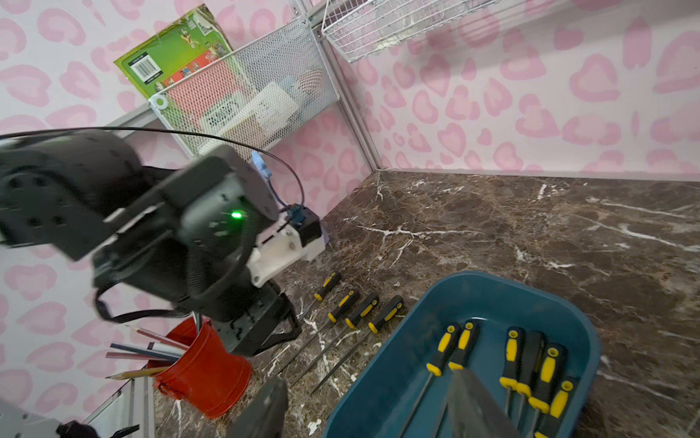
Distance between the spot at pixel (224,37) and the spot at pixel (85,181) please
Measure in cm. A rough figure will do. Leave out the unit.
=> 51
Distance between the spot at pixel (665,125) and the spot at pixel (328,293) please
Measure in cm. A rough figure will do. Leave out the unit.
=> 54
Distance between the spot at pixel (119,157) and the spot at pixel (517,83) please
Measure in cm. A rough figure will do. Leave out the unit.
=> 54
From the camera's point of view, is the spot at pixel (85,181) or the spot at pixel (665,125) farther away?
=> spot at pixel (665,125)
Ranking the spot at pixel (119,157) and the spot at pixel (517,83) by distance from the camera, which comes out farther?
=> spot at pixel (517,83)
Checking: how far is the spot at pixel (513,1) from my camera right now? Measure in cm. A rough figure will do. Leave out the unit.
=> 43
